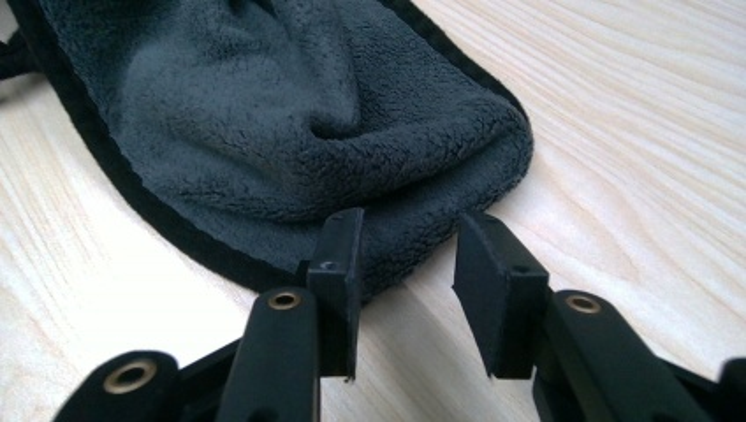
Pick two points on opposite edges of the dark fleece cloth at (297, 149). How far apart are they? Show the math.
Actual size ≈ 15.7 cm
Opposite edges: (90, 149), (530, 149)
Size in the image = 530 - 90 = 440 px
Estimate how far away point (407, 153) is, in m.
0.107
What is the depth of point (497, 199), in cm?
12.6
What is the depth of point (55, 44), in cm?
13.5
